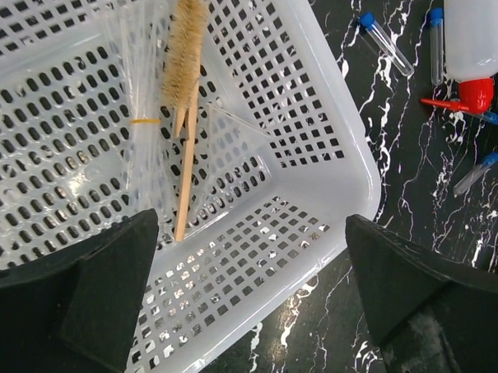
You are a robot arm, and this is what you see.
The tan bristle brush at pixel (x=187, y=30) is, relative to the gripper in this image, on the left.
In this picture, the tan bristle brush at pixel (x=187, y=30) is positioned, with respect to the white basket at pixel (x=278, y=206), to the left.
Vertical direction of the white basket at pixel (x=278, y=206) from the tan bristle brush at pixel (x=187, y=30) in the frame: down
